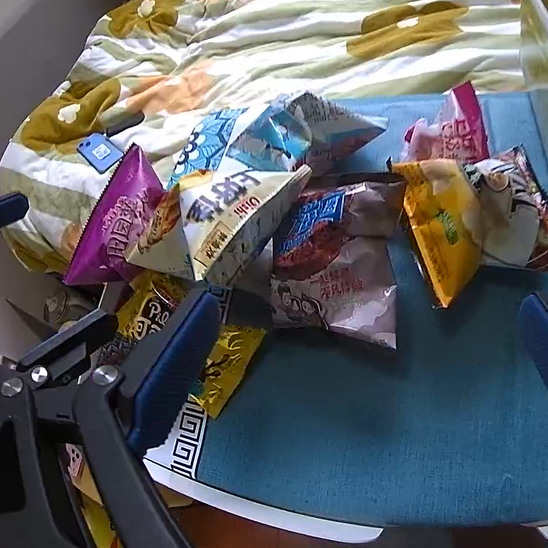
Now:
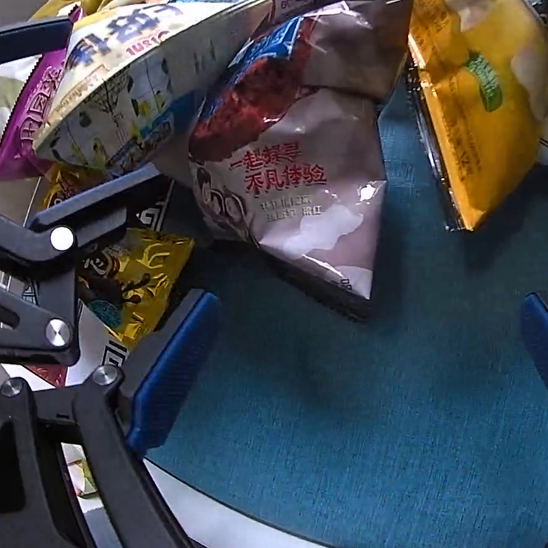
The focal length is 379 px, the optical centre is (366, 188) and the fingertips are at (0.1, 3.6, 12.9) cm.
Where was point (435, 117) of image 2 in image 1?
[420, 246]
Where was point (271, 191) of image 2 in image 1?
[334, 296]
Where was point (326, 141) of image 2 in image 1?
[362, 266]
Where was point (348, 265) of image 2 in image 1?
[383, 332]
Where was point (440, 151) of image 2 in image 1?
[425, 265]
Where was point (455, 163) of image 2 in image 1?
[434, 272]
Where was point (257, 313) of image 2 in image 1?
[313, 373]
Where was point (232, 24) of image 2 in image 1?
[292, 190]
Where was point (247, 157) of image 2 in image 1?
[321, 278]
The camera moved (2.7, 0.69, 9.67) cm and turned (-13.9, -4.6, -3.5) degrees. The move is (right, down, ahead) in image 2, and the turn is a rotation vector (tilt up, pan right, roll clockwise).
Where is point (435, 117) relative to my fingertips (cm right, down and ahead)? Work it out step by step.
Match in image 1: (420, 246)
Lens distortion: too large to triangulate
Estimated depth ≈ 12.4 cm
Right of the camera = (x − centre x) × depth / focal length = (435 − 366) × 12.4 / 379 = 2.3 cm
Down from the camera = (y − centre y) × depth / focal length = (117 − 188) × 12.4 / 379 = -2.3 cm
Offset = (right, down, depth) − fingertips = (2.3, -2.3, 12.4) − (0.1, 3.6, 12.9) = (2.2, -5.9, -0.5) cm
If I closed now, would that point be between the fingertips? no
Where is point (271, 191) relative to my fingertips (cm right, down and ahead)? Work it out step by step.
Match in image 1: (334, 296)
Lens distortion: small
With the camera's turn undone = (334, 296) rotated by (13.9, 4.6, 3.5) degrees = (362, 200)
Disparity in x = 362 − 271 = 91 px
Pixels from centre = 362 − 366 = -4 px
Depth = (focal length × move right − pixels from centre × move ahead) / disparity = (379 × 2.7 − (-4) × 9.67) / 91 = (1023.3 − (-38.68)) / 91 = 1061.98 / 91 = 11.7 cm
Right of the camera = (x − centre x) × depth / focal length = (271 − 366) × 11.7 / 379 = -2.9 cm
Down from the camera = (y − centre y) × depth / focal length = (191 − 188) × 11.7 / 379 = 0.1 cm
Offset = (right, down, depth) − fingertips = (-2.9, 0.1, 11.7) − (0.1, 3.6, 12.9) = (-3.0, -3.5, -1.2) cm
If I closed now, would that point be between the fingertips? no
